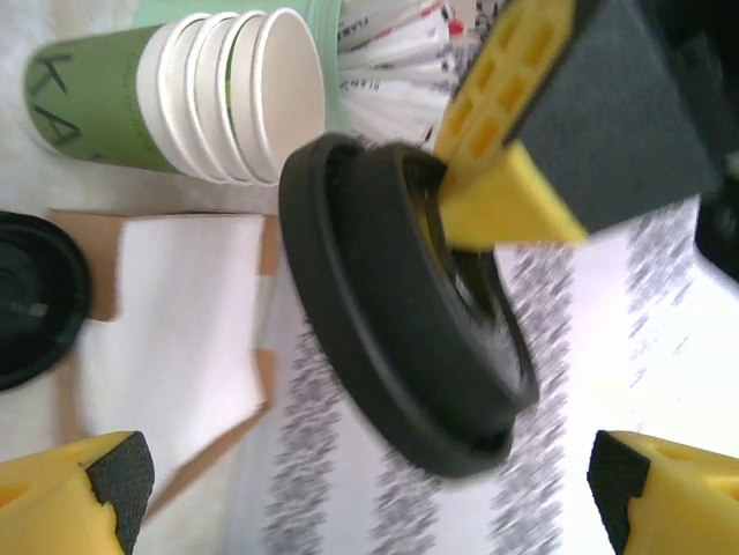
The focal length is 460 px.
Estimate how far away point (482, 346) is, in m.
0.08
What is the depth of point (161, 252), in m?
0.32
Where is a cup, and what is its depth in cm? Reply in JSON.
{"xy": [273, 124], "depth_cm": 21.5}
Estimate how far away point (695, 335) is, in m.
0.52
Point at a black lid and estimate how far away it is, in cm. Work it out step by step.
Pixel: (44, 274)
Endpoints: (45, 221), (45, 369)
Apparent size = 369 − 221 = 148 px
Actual size ≈ 7.9 cm
Distance from the camera = focal length × actual size / apparent size = 460 × 7.9 / 148 = 24.6 cm
